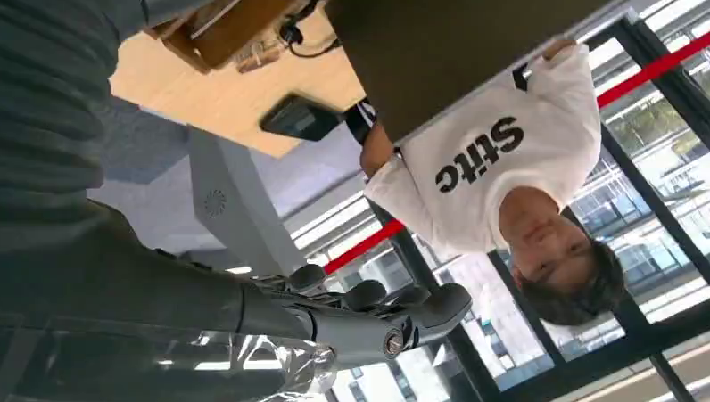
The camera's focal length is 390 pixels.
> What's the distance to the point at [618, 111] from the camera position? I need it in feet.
10.4 feet
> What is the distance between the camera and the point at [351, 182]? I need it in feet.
11.4 feet
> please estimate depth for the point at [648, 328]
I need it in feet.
9.3 feet
